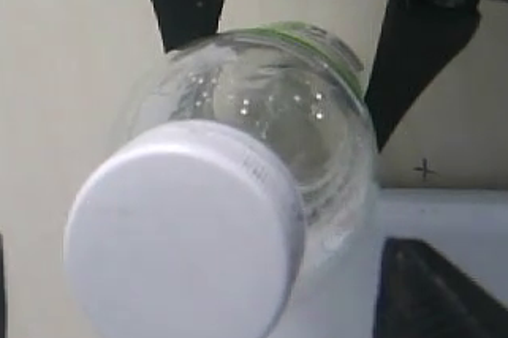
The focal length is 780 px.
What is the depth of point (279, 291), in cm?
11.9
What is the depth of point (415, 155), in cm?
33.0
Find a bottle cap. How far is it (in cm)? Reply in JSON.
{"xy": [184, 244], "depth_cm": 12.3}
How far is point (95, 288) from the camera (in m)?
0.13
